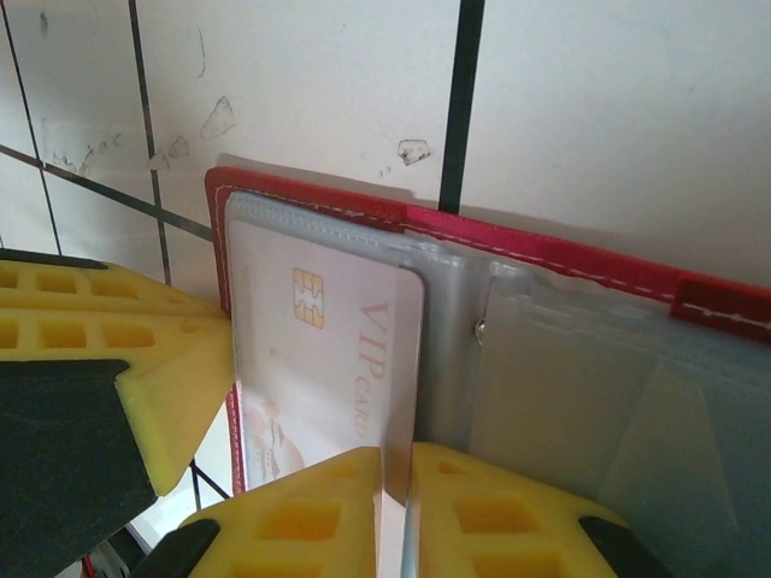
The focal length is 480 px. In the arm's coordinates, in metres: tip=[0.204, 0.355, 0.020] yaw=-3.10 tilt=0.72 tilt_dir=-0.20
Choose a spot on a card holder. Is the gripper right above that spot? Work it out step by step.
Card holder: at (624, 406)
Spot straight below the gripper: (395, 469)
Offset right in the picture: about 0.038 m
Offset up in the picture: about 0.026 m
Picture right, in the arm's axes = (cos(yaw), sin(yaw)) = (cos(-3.10), sin(-3.10)) = (-0.999, -0.042)
Picture up, in the arm's axes = (-sin(yaw), cos(yaw)) = (0.042, -0.999)
Move = offset right * picture right + offset up * picture up = 0.038 * (-0.999, -0.042) + 0.026 * (0.042, -0.999) = (-0.037, -0.028) m
New position = tip + move = (0.204, 0.355) + (-0.037, -0.028) = (0.167, 0.327) m
Length of the move = sqrt((-0.037)^2 + (-0.028)^2) = 0.046 m
Lined up (within 0.02 m)? 0.046 >= 0.02, so no
